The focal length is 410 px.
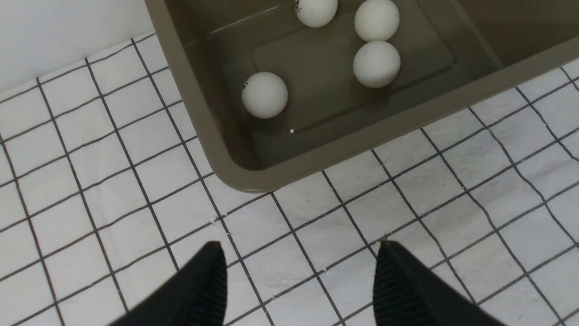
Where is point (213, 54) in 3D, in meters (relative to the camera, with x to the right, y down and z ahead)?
(-0.075, -0.111, 0.396)

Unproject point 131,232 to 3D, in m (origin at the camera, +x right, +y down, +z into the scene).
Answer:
(-0.133, 0.054, 0.342)

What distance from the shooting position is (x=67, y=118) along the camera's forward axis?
0.38 m

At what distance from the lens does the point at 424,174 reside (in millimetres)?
351

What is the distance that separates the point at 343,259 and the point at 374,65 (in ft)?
0.55

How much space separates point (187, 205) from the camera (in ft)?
1.14

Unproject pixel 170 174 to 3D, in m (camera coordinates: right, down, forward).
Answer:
(-0.105, 0.006, 0.358)

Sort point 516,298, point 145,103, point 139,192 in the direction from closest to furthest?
point 516,298, point 139,192, point 145,103

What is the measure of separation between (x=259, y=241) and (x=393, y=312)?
24.2cm

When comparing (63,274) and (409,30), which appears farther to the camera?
(409,30)

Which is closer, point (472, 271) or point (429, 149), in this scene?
point (472, 271)

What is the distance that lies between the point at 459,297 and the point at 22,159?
39.4 cm

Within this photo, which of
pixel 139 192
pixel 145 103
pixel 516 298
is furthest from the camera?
pixel 145 103

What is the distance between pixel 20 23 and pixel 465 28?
398 mm

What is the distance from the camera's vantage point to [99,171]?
36.1 centimetres

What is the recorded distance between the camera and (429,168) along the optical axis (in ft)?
1.16

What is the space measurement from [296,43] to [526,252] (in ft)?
0.89

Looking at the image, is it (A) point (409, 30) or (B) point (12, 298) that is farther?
(A) point (409, 30)

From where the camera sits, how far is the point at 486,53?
15.37 inches

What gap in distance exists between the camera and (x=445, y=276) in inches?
12.73

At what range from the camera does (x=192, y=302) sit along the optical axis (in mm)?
84

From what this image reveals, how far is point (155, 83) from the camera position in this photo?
389mm

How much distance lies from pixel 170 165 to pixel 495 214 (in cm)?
27.8
